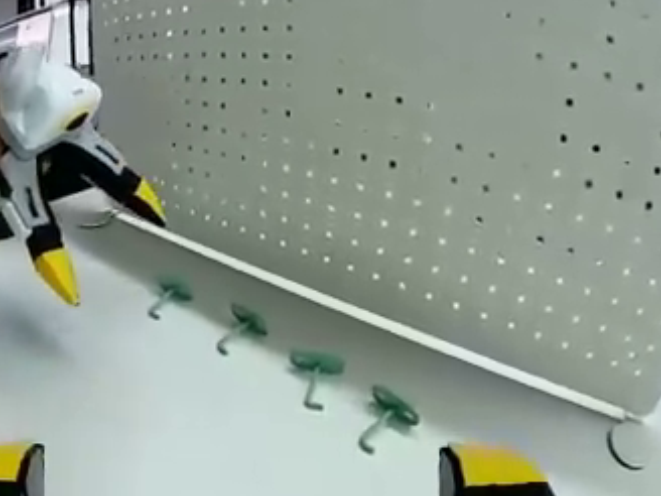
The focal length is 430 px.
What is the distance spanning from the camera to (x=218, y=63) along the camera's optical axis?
0.382m

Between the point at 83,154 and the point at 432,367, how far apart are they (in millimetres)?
359

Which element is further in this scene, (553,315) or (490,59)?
(553,315)

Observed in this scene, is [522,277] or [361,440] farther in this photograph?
[522,277]

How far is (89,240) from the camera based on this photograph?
496 mm

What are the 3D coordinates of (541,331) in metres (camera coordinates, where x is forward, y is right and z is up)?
(0.322, 0.179, -0.067)

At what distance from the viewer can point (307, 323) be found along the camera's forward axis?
0.394 meters

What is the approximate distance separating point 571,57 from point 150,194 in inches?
14.65

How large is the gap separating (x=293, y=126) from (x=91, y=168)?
187 millimetres

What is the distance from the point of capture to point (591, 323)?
29.6 centimetres

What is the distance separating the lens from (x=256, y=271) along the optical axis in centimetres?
46.1

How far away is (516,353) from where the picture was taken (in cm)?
34.0

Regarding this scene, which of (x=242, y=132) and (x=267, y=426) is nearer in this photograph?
(x=267, y=426)

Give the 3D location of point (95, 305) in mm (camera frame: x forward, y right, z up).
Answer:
(376, -231, -59)

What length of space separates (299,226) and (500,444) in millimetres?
266

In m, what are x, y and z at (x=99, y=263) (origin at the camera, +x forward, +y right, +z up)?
(0.448, -0.269, -0.018)

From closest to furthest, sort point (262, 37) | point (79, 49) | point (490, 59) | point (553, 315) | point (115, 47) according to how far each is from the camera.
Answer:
point (490, 59)
point (553, 315)
point (262, 37)
point (115, 47)
point (79, 49)

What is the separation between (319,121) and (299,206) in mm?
84

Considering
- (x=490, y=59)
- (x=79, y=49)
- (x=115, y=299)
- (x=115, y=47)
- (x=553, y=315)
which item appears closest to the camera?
(x=490, y=59)

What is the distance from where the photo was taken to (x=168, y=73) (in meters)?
0.417

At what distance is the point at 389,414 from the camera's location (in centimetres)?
29.7

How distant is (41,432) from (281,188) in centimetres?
29.8

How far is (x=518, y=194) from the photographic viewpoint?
0.297 metres
